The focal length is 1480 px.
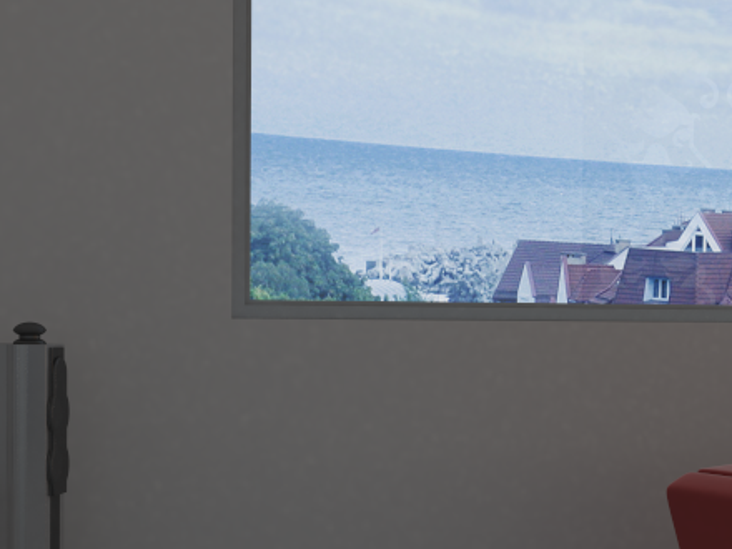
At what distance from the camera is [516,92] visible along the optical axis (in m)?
5.68

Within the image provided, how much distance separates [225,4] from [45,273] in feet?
3.76

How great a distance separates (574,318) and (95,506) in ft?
6.21

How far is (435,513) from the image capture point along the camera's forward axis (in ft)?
17.9

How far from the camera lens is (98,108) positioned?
17.6 feet

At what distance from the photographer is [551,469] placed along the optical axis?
552cm

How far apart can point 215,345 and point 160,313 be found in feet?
0.72

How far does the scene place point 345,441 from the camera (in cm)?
543

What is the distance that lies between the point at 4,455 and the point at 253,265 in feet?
3.84

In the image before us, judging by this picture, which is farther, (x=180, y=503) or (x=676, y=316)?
(x=676, y=316)

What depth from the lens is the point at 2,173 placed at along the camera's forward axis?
17.5 feet

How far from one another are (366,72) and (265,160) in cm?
51

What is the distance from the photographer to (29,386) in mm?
4868

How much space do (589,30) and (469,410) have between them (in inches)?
61.0

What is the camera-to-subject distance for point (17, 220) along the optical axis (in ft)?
17.5

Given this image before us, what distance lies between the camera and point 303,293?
219 inches

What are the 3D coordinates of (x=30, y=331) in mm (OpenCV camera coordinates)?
(-1066, 188, 4913)

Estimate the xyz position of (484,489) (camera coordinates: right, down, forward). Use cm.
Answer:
(44, 81, 549)

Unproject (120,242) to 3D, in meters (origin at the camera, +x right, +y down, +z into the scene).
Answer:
(-0.85, -0.11, 5.37)
